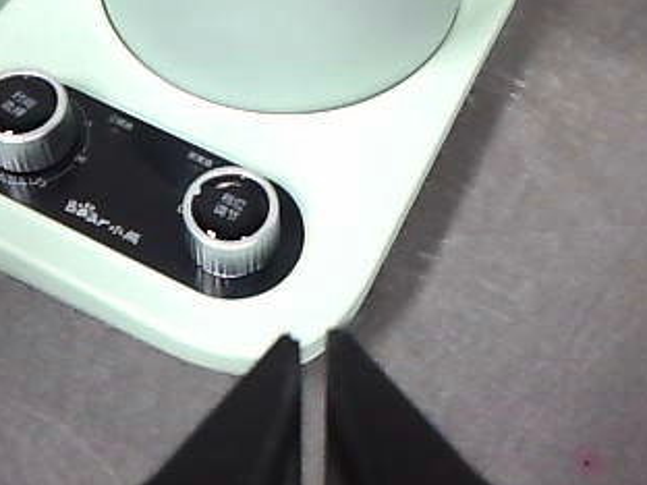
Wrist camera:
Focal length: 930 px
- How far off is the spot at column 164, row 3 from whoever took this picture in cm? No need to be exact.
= 32
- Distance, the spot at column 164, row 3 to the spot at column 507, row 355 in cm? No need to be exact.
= 19
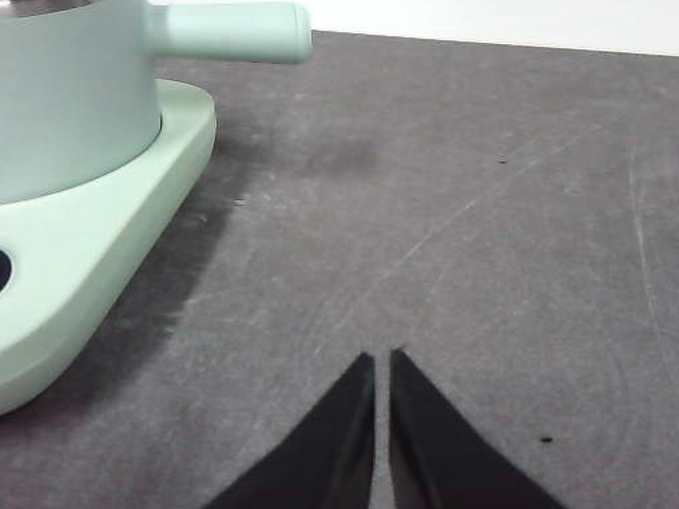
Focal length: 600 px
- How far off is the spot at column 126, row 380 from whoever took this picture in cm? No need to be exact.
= 27
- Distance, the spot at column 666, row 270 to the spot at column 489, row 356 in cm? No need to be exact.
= 14
